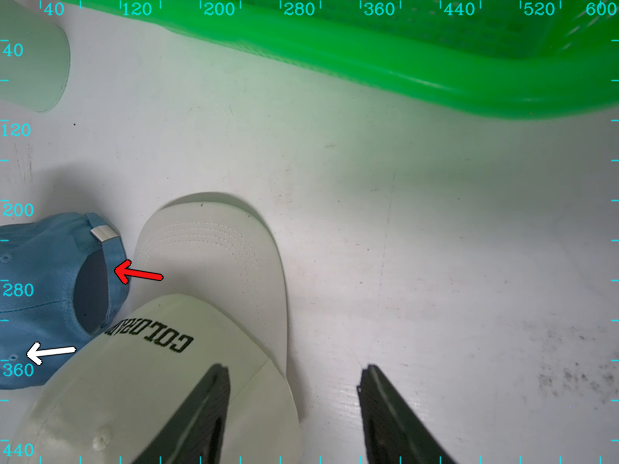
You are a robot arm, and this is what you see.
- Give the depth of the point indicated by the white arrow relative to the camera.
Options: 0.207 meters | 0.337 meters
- 0.207 meters
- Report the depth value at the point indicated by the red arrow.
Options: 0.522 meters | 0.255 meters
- 0.255 meters
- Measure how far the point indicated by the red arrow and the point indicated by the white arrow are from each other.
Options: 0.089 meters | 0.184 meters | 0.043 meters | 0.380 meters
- 0.089 meters
